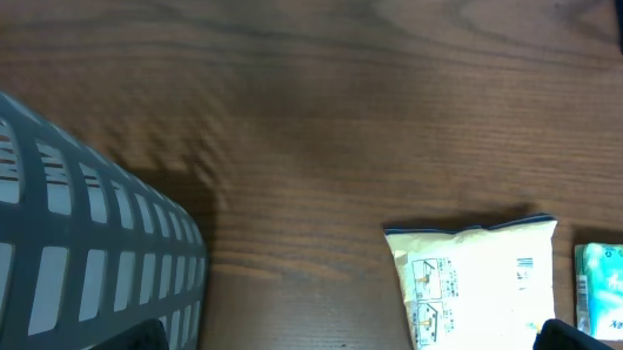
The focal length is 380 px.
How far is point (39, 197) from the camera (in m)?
0.122
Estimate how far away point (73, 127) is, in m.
0.340
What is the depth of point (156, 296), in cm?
20.9
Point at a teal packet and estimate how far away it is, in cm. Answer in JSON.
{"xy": [616, 301], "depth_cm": 29.1}
